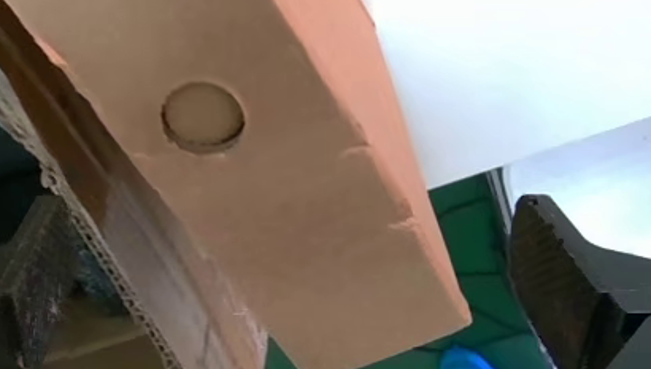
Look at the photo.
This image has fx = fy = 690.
Find which of the small box seen at x=196, y=27 and point x=364, y=209 lies farther from the camera.
Point x=364, y=209.

Give me the depth of point x=450, y=59. Answer in mm. A rough figure will do.
440 mm.

What depth would a depth sensor at the camera report for point x=231, y=26, in mm? A rough figure will do.
145 mm.

